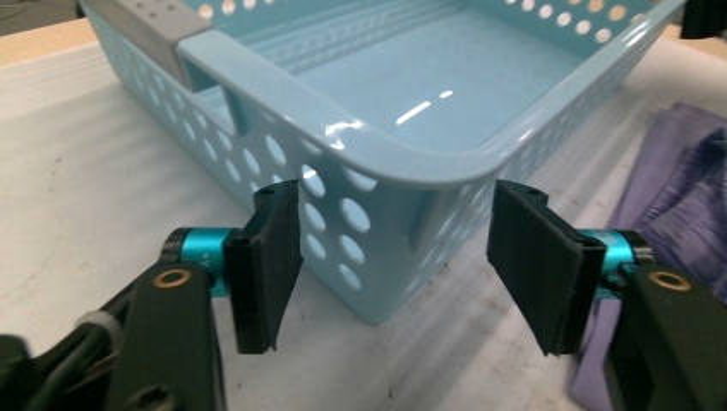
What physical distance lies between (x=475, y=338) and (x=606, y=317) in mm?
44

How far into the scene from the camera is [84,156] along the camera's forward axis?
0.536 ft

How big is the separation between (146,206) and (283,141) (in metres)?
0.091

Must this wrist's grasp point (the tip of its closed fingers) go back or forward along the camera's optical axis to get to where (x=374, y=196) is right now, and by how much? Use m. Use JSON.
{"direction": "back", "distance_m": 0.033}

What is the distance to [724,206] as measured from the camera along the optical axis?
6.05 inches

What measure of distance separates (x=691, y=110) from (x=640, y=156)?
83 mm

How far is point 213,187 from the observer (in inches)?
6.30

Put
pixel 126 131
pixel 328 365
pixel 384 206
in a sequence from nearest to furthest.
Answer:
pixel 384 206 → pixel 328 365 → pixel 126 131

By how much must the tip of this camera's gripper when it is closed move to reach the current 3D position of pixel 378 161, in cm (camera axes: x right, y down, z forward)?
(-0.7, -1.0, -4.2)

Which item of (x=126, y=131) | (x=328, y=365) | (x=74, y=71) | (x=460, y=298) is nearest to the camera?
(x=328, y=365)

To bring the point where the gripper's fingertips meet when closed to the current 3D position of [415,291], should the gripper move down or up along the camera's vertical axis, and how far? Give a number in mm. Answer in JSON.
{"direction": "down", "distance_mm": 30}

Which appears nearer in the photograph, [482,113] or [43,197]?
[43,197]

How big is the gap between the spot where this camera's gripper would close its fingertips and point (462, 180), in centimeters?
4.2

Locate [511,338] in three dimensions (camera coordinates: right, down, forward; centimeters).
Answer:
(5.2, 4.7, 13.1)

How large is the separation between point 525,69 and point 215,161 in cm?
22.4

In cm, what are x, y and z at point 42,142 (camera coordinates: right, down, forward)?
(-14.5, -2.8, 16.6)

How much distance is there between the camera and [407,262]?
9.4 centimetres

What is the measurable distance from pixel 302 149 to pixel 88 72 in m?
0.189

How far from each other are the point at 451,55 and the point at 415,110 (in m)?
0.079

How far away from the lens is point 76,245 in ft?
0.442

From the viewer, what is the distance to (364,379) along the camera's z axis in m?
0.117

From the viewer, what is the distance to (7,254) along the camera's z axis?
130 mm

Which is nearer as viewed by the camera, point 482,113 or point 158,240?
point 158,240

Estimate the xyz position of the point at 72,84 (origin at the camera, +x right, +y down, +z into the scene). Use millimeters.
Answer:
(-154, -64, 195)

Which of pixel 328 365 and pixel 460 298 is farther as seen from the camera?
pixel 460 298

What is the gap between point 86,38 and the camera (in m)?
0.227

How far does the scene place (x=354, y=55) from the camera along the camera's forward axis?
24.9cm
